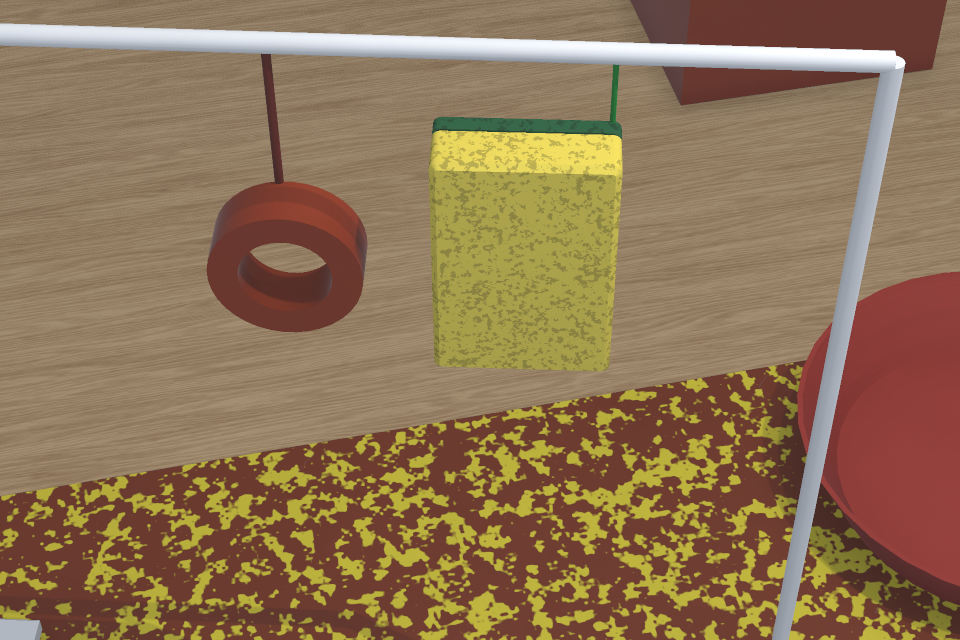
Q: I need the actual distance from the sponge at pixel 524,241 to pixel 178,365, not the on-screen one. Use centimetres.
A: 170.2 cm
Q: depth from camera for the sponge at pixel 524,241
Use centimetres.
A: 59.2 cm
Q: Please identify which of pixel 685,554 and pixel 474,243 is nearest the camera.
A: pixel 474,243
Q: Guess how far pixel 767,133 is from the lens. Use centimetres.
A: 256.0 cm
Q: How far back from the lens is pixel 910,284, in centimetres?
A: 106.3 cm
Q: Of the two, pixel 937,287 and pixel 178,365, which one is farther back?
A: pixel 178,365
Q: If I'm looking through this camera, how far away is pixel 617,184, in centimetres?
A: 57.4 cm
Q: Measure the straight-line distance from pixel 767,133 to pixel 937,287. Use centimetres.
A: 151.8 cm
